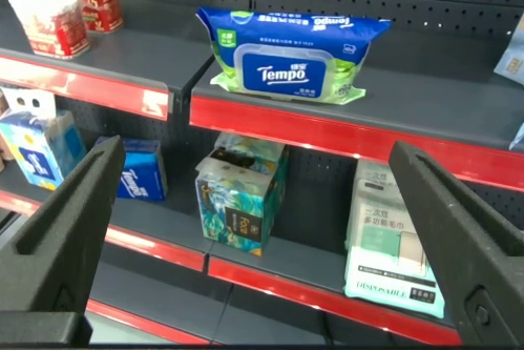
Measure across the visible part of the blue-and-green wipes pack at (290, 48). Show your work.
Actual size ≈ 9.2 cm
Edge pixels: (286, 98), (293, 14)
Size in pixels = √((293 - 286)² + (98 - 14)²) = 84 px
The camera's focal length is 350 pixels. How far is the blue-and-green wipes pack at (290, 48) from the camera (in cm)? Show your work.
Distance = focal length · actual size / size in pixels = 350 · 9.2 / 84 = 38.3 cm
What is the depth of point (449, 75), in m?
0.47
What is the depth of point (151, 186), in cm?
74.1
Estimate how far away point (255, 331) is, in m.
0.89
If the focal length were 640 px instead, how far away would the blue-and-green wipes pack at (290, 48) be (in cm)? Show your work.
Distance = focal length · actual size / size in pixels = 640 · 9.2 / 84 = 70.1 cm
